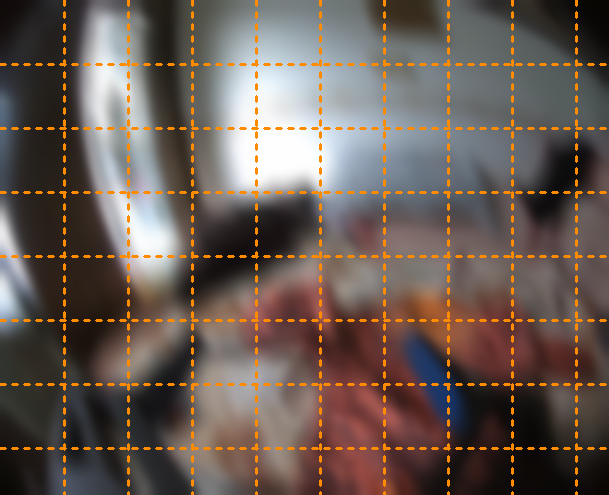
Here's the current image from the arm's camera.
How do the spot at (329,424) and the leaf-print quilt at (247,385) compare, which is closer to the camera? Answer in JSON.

{"answer": "spot at (329,424)"}

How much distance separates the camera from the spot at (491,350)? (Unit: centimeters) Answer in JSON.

{"answer_cm": 34.0}

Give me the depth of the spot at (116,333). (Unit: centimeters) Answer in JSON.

{"answer_cm": 48.6}

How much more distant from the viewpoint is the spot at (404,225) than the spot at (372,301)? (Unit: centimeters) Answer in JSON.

{"answer_cm": 17.6}

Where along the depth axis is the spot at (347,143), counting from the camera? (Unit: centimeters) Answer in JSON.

{"answer_cm": 89.8}

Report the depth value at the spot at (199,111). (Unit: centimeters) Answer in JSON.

{"answer_cm": 102.9}

